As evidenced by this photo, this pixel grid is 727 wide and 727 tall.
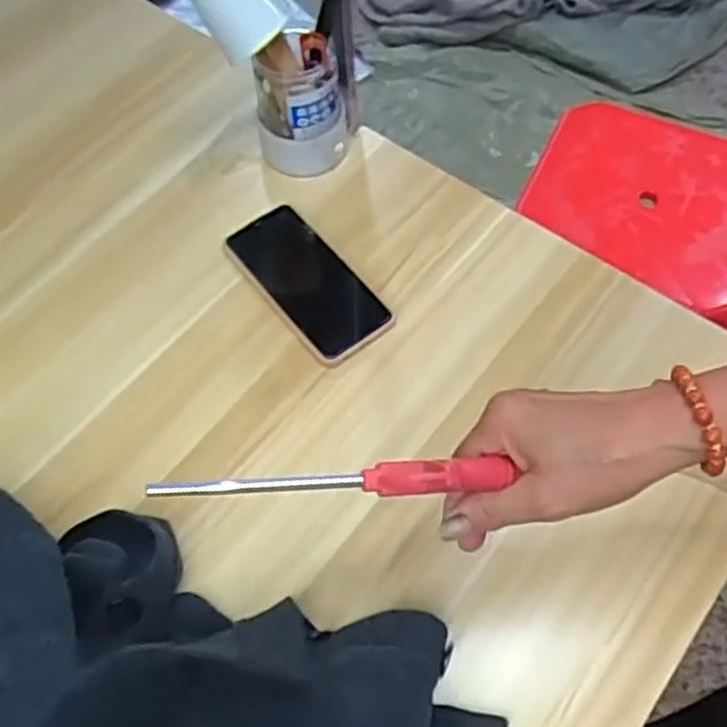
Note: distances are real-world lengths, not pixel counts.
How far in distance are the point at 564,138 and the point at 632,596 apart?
677mm

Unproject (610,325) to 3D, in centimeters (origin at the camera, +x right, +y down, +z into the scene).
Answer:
(21.2, -3.2, 64.7)

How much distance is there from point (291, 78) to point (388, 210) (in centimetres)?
15.0

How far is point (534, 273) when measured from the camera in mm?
670

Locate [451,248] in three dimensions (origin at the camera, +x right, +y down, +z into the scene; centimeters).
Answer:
(7.9, -10.4, 68.2)

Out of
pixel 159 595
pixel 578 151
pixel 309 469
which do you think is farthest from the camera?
pixel 578 151

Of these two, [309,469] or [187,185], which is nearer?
[309,469]

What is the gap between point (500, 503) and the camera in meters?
0.38

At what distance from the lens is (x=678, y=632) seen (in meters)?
0.53

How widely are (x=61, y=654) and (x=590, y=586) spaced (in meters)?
0.36

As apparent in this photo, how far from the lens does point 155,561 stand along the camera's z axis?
1.609ft

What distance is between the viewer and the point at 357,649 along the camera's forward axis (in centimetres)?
48.3

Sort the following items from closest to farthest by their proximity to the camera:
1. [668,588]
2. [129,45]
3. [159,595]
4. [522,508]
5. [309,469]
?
[522,508] < [159,595] < [668,588] < [309,469] < [129,45]

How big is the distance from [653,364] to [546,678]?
0.878 ft

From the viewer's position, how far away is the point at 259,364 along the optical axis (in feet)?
2.10

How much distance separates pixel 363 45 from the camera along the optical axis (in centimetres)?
196.6

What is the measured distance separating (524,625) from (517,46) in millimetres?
1695

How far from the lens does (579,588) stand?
55.4 cm

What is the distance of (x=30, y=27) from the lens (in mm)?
893

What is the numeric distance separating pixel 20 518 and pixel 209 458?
6.02 inches

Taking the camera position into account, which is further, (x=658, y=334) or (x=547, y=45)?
(x=547, y=45)

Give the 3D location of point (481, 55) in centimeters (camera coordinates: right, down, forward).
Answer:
(29.5, -76.9, 188.6)

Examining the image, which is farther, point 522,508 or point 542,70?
point 542,70
